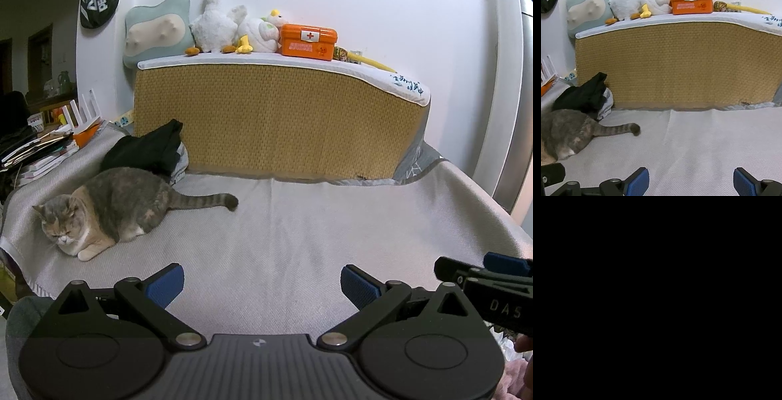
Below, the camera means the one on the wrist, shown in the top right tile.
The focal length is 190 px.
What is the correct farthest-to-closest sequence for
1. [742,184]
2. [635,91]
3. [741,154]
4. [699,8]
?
[635,91], [699,8], [741,154], [742,184]

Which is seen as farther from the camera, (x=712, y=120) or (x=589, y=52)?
(x=589, y=52)

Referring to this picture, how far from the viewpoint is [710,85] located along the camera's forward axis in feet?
2.81

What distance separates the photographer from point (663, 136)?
2.318 ft

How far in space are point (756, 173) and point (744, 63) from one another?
19.93 inches

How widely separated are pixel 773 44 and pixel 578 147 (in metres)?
0.91

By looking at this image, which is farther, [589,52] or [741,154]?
[589,52]

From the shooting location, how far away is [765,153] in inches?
21.19

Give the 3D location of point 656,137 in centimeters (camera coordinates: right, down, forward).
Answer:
(-2.1, 14.6, 70.7)

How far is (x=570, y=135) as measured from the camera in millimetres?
642

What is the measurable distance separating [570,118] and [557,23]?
67.2 centimetres

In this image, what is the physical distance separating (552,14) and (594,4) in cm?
31.0

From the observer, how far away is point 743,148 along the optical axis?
1.905ft

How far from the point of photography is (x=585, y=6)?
0.93 m

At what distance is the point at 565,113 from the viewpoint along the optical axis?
679 millimetres

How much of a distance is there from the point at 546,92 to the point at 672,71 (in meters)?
0.68

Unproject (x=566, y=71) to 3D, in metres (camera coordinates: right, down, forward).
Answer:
(-0.581, -0.174, 1.071)

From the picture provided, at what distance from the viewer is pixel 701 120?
76.5cm

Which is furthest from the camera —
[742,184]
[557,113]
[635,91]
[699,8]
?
[635,91]

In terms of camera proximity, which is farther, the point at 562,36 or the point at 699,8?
the point at 562,36

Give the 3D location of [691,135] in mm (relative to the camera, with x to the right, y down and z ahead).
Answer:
(111, 136, 693)

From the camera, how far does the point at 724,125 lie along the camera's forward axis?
0.71 m

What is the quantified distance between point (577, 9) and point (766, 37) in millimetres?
982
